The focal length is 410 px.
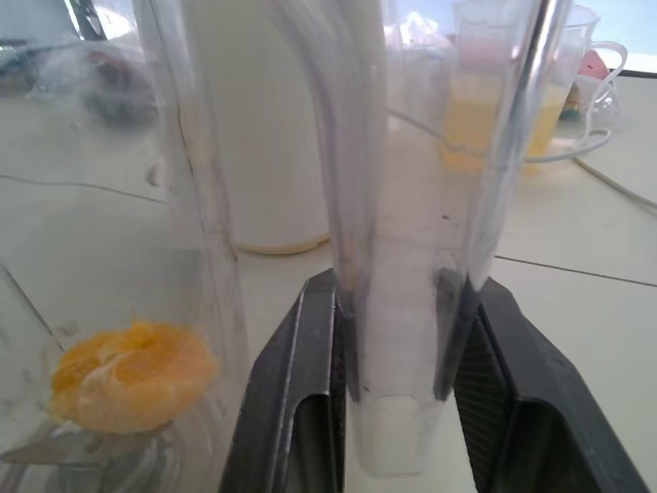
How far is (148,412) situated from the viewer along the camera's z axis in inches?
3.76

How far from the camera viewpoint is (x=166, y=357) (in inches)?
4.07

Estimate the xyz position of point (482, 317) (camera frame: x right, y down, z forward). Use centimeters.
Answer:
(2.7, 1.2, 6.8)

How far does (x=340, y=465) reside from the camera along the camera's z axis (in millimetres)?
68

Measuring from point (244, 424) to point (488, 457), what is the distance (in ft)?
0.131

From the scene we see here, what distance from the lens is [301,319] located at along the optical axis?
0.068 meters

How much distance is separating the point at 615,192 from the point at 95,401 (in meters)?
0.345

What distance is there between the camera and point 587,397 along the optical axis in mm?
59

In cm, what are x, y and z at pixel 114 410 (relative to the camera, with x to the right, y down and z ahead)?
(-4.9, 3.8, 9.3)

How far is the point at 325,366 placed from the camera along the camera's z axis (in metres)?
0.061

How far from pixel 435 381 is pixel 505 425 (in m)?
0.018

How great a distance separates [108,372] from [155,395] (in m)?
0.012

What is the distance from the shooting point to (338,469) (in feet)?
0.220

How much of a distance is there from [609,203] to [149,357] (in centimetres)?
31.3

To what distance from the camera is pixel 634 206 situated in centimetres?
28.3

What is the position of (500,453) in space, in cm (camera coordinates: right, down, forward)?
(2.7, 3.2, 6.2)

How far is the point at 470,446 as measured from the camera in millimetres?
71
